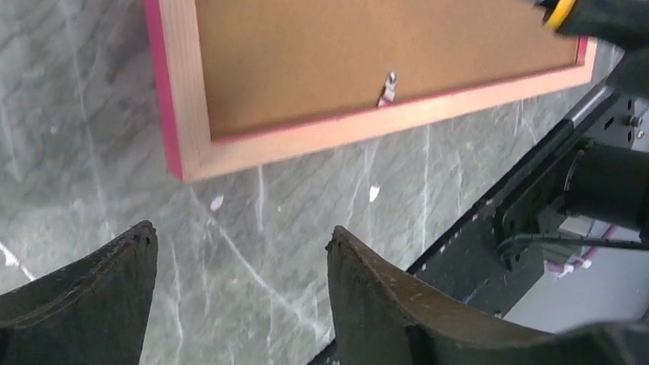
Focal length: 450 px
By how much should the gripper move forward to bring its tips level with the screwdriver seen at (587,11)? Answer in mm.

52 mm

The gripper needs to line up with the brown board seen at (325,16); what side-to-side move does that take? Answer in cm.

Right 3.6 cm

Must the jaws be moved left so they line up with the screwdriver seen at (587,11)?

Nope

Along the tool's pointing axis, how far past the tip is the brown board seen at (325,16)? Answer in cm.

11.7 cm

